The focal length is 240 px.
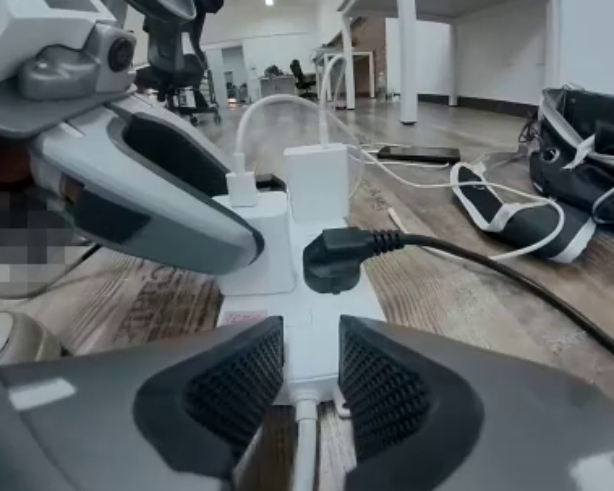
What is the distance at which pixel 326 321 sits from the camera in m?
0.129

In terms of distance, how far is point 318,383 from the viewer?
4.20 inches

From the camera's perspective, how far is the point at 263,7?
4317 millimetres

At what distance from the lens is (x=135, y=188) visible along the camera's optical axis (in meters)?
0.075

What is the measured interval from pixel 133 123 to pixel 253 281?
0.360 feet

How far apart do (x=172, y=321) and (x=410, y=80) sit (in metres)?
1.020

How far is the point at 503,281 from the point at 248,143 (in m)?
0.781

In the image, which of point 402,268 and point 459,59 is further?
point 459,59

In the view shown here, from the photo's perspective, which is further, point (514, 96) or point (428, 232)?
point (514, 96)

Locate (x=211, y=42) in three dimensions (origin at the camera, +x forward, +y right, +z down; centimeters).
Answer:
(466.4, -251.5, -501.9)

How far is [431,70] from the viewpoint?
180.9 cm

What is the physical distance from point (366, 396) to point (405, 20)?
1.069m

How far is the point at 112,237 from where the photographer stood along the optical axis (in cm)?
8.0

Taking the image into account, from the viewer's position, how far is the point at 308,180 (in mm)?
193

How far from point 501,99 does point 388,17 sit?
102.3 centimetres

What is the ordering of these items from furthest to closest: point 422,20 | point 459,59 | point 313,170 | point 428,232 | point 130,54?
point 459,59 > point 422,20 > point 428,232 > point 313,170 > point 130,54

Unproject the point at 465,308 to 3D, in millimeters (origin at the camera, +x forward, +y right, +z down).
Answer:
(154, 110, 48)

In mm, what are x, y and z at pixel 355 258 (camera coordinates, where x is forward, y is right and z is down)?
(138, 27, 8)

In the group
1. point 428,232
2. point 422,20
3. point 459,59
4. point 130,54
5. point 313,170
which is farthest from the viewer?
point 459,59

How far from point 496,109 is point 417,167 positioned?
5.282 ft

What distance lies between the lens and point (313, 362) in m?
0.112

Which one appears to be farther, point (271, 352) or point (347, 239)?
point (347, 239)

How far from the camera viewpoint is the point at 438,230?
23.6 cm
